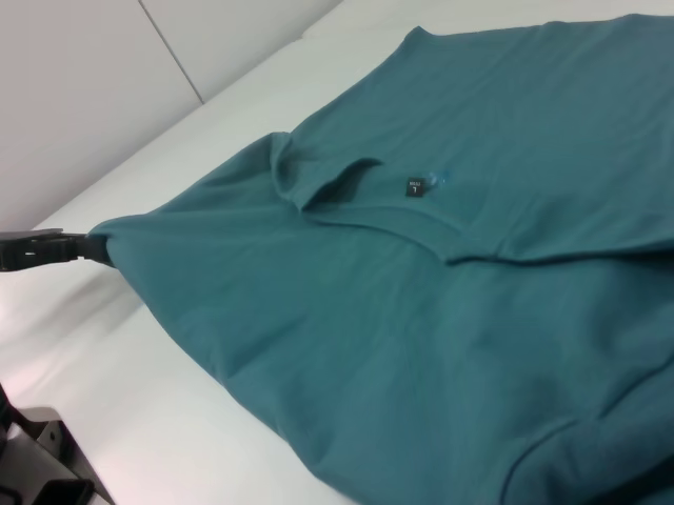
Operator: In terms of depth, which comes first from the camera: the spot at pixel (444, 215) or the wall seen at (83, 83)? Answer in a sentence.
Robot: Of the spot at pixel (444, 215) and the wall seen at (83, 83), the camera is closer to the spot at pixel (444, 215).
Operator: The spot at pixel (62, 418) is how far from the camera (mm)? Answer in a sentence.
Robot: The camera sees the spot at pixel (62, 418) at a depth of 455 mm.
Operator: Does the gap between the lens and the spot at pixel (184, 205) exceed 1000 mm?
Robot: No
Operator: What's the camera depth reading for the spot at pixel (206, 274) (mm)? Answer in a sentence.
Robot: The spot at pixel (206, 274) is at a depth of 481 mm.
Operator: How far does the spot at pixel (444, 18) lie from the point of view of this shot (mm)? Answer in a sentence.
Robot: From where the picture was taken, the spot at pixel (444, 18) is about 754 mm away.
